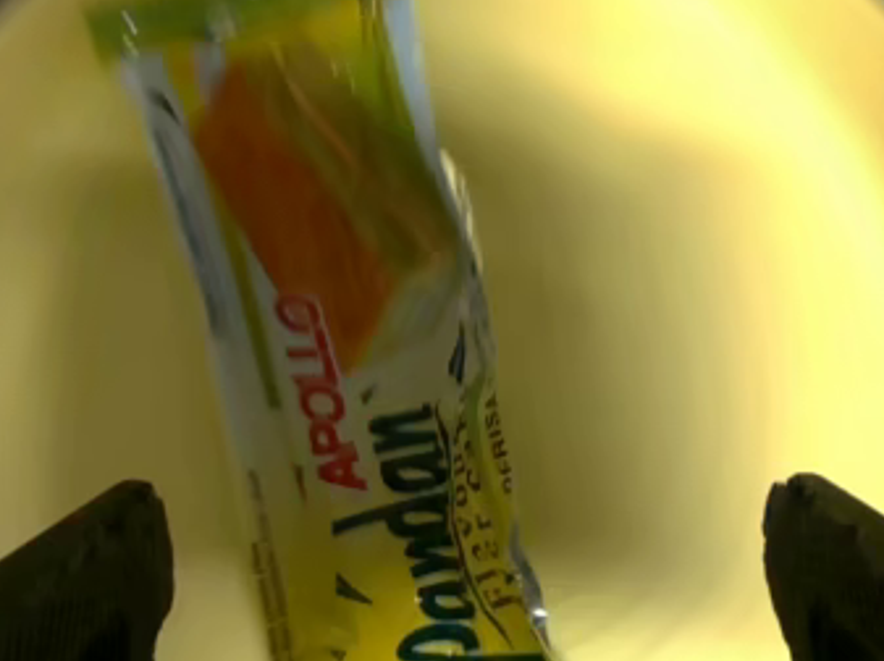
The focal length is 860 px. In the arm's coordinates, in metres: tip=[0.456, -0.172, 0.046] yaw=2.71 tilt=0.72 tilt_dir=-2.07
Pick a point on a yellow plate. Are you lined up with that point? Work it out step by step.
Yellow plate: pixel (780, 300)
Going straight down, the gripper lands at: (440, 502)
Error right in the image ~ 0.059 m
Error up in the image ~ 0.034 m
Image right, in the arm's axes = (cos(yaw), sin(yaw)) = (cos(2.71), sin(2.71)) = (-0.908, 0.418)
Image up, in the arm's axes = (-sin(yaw), cos(yaw)) = (-0.418, -0.908)
Move = error right * image right + error up * image up = 0.059 * (-0.908, 0.418) + 0.034 * (-0.418, -0.908) = (-0.068, -0.006) m
Goal = tip + move = (0.456, -0.172) + (-0.068, -0.006) = (0.388, -0.178) m
Distance to move = sqrt((-0.068)**2 + (-0.006)**2) = 0.068 m
Lined up (within 0.02 m)? 0.068 >= 0.02, so no
